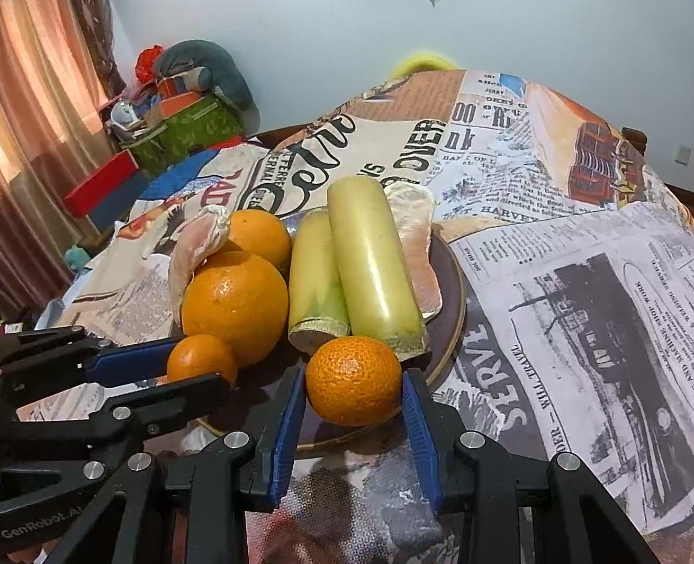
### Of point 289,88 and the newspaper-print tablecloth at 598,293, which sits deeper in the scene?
I think point 289,88.

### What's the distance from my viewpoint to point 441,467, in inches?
Point 441,467 sits about 2.7 inches away.

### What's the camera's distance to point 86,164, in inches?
Approximately 48.9 inches.

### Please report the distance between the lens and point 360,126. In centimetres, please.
Approximately 43.4 centimetres.

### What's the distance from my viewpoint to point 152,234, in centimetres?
I'd estimate 35.5 centimetres.

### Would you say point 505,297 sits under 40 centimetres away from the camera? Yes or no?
yes

